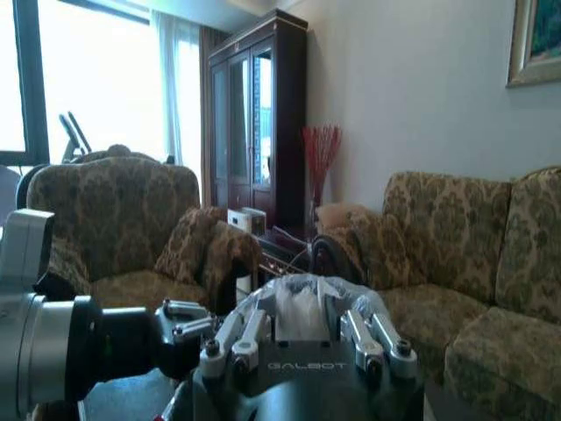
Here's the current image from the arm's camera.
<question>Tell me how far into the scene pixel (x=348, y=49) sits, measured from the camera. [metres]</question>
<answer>2.67 meters.</answer>
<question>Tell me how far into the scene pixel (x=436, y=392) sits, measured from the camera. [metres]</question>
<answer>0.84 meters.</answer>
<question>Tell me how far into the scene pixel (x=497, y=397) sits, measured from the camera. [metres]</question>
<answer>1.02 meters.</answer>
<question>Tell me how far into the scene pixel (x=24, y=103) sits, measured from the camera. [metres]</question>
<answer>2.81 meters.</answer>
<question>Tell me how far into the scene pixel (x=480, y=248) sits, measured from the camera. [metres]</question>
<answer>1.59 meters.</answer>
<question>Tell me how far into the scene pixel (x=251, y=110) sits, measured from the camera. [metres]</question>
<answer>3.23 meters.</answer>
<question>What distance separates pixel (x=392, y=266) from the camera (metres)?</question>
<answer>1.66 meters.</answer>
